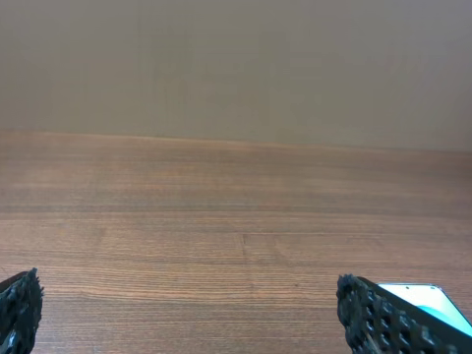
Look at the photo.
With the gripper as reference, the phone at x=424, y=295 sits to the right.
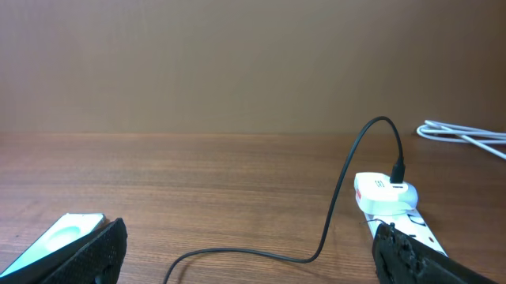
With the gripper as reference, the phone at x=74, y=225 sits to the left.
